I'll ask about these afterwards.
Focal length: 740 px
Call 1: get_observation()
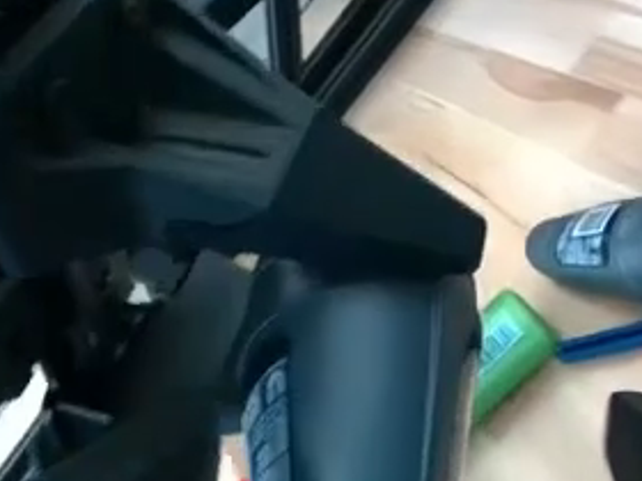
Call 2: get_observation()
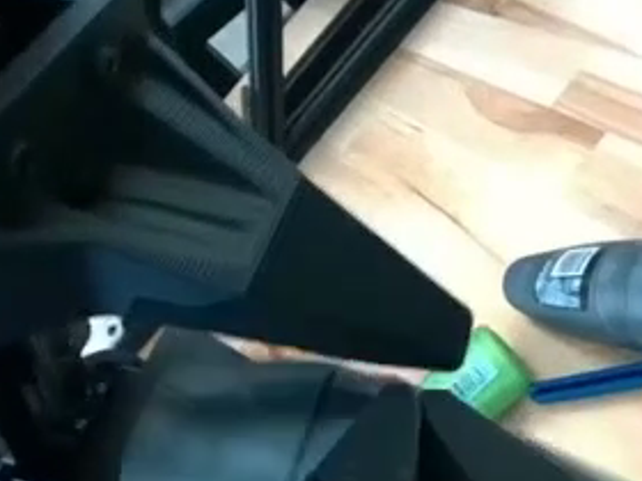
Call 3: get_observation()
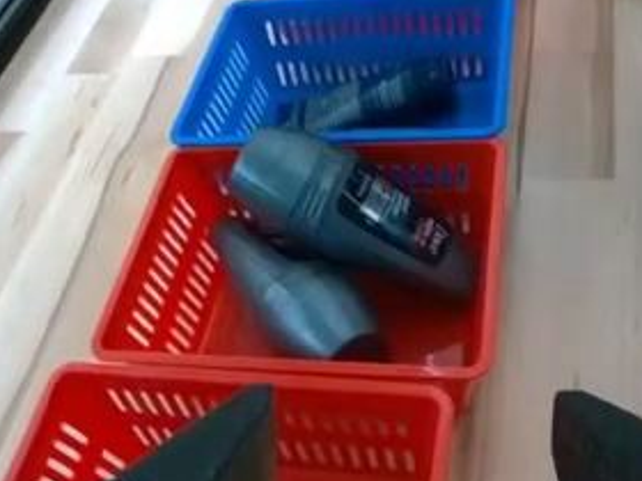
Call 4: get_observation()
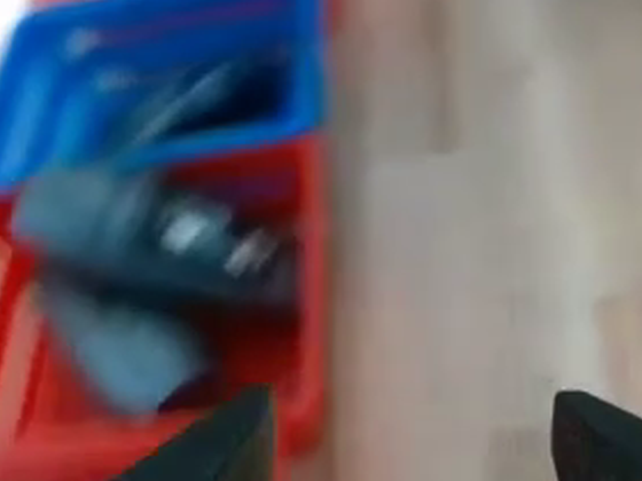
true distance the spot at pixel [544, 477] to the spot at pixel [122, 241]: 0.164 m.
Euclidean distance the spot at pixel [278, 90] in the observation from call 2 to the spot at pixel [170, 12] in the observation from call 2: 0.306 m.
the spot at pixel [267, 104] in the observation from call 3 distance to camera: 0.428 m.
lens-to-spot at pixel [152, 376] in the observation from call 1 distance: 0.169 m.
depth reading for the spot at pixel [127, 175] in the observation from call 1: 0.114 m.
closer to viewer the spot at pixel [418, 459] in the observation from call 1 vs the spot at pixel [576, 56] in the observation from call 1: The spot at pixel [418, 459] in the observation from call 1.
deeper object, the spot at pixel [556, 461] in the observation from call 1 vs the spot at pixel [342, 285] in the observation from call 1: The spot at pixel [556, 461] in the observation from call 1.
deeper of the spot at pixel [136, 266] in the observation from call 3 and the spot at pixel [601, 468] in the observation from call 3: The spot at pixel [136, 266] in the observation from call 3.
